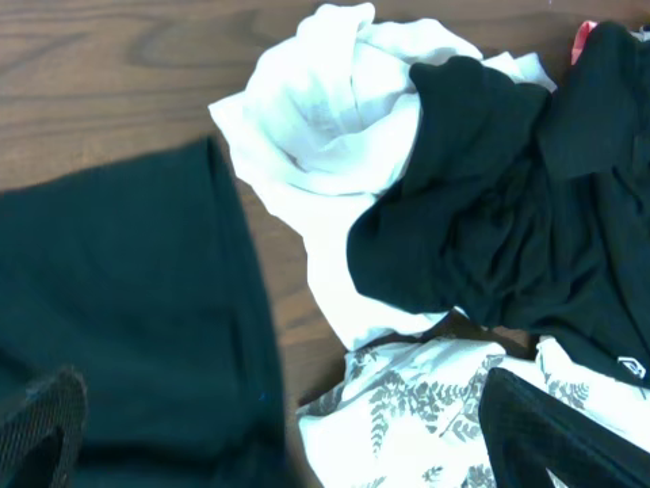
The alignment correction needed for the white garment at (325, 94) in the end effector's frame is 0.029 metres right and 0.037 metres up.
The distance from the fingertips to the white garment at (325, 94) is 0.258 metres.
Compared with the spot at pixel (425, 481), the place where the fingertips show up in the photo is higher.
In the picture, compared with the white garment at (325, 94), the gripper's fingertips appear lower.
